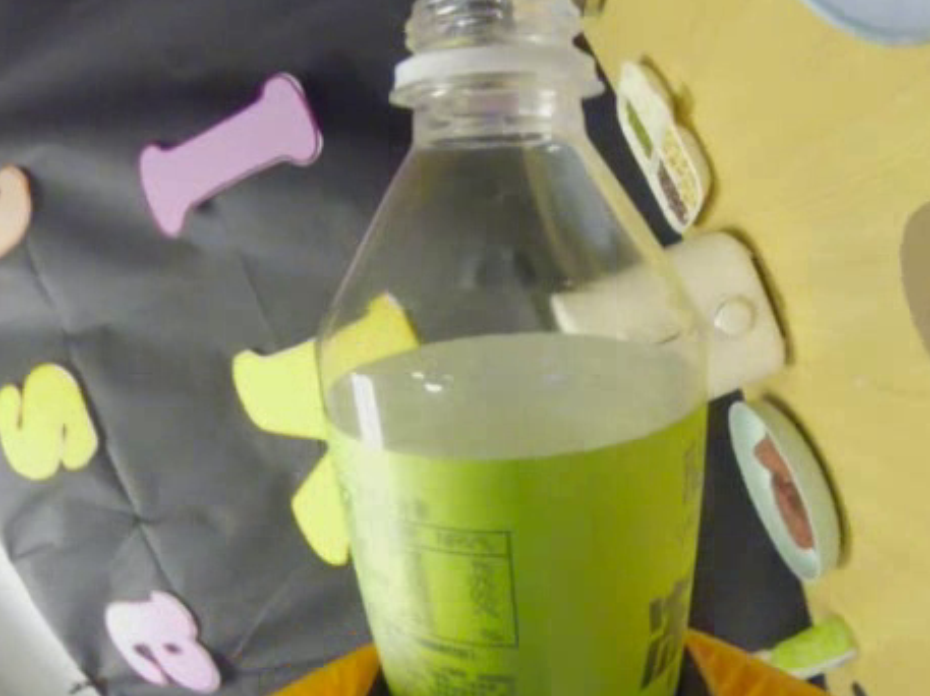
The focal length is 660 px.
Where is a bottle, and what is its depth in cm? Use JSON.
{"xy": [513, 395], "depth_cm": 8.6}
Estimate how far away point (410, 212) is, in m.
0.093
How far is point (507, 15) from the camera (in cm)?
8.9
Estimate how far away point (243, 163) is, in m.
0.770
